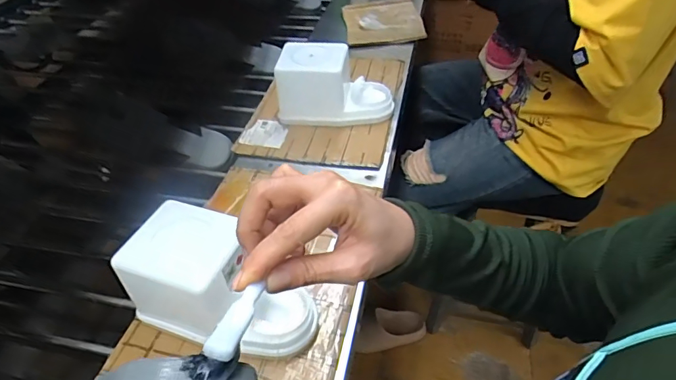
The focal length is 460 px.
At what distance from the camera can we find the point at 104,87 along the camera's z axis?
104.5 cm

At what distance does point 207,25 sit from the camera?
105.4cm

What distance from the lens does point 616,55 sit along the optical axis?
1.995 feet

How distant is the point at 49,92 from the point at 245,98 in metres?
0.431

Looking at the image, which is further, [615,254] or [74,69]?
[74,69]

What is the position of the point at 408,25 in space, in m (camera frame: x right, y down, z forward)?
(0.165, -0.386, 1.073)

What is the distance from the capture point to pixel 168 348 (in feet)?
1.594

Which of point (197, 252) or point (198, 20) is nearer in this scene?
point (197, 252)

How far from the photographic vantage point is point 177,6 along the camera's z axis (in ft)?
5.973

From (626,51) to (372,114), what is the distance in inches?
14.54

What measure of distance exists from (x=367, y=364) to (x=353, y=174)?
763 millimetres

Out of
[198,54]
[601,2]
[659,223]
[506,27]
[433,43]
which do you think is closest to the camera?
[659,223]

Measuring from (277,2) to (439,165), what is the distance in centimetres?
69.5

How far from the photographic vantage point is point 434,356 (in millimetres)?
1280

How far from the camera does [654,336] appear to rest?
0.230 metres

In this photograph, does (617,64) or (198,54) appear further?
(198,54)

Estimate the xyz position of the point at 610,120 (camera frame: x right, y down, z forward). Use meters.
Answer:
(0.460, -0.117, 0.773)

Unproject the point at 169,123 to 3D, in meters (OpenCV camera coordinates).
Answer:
(-0.291, -0.115, 0.791)

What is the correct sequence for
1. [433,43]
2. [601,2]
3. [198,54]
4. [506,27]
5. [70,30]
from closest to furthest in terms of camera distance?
1. [601,2]
2. [506,27]
3. [198,54]
4. [70,30]
5. [433,43]

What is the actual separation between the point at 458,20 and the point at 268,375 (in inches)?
57.31

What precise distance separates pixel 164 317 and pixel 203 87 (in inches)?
24.99

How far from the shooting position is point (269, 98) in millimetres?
845

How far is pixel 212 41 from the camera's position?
1.026 meters
